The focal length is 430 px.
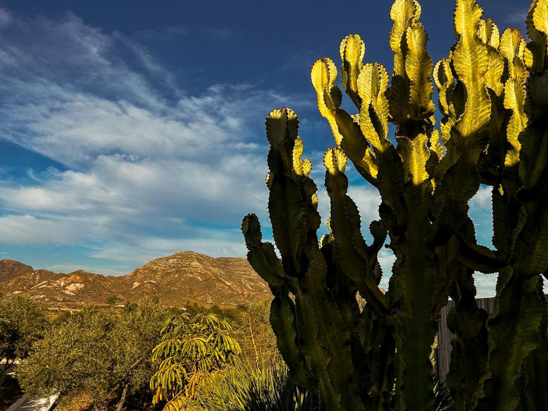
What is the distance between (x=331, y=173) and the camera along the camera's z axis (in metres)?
2.87

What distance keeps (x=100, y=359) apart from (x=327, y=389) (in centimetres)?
1632

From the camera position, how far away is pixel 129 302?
40.7 meters

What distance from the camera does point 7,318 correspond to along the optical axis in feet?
74.4

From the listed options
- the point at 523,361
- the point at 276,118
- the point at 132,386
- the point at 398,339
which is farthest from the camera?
the point at 132,386

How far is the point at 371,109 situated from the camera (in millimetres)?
2642

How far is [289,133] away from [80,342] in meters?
17.8

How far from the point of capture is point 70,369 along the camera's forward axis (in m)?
16.5

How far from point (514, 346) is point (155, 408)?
21.2 m

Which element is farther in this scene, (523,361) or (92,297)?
(92,297)

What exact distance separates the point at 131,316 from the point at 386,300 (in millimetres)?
18565

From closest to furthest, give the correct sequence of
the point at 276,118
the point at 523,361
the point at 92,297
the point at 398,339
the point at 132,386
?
the point at 523,361, the point at 398,339, the point at 276,118, the point at 132,386, the point at 92,297

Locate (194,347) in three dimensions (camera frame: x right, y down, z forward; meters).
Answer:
(-2.03, 3.66, 11.20)

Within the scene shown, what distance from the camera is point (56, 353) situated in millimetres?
16817

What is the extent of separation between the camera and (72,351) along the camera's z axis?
16776 millimetres

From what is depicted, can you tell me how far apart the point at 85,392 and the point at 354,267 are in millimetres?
17480

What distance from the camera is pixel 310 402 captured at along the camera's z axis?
5.09 meters

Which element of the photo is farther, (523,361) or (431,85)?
(431,85)

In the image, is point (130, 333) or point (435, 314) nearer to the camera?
point (435, 314)

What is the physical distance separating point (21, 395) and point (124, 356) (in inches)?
466

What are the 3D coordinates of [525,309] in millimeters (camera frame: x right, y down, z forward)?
(1144, 475, 1907)

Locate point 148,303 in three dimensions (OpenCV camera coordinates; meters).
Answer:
(-6.81, 5.30, 23.69)

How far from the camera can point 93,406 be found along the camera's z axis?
19516 millimetres
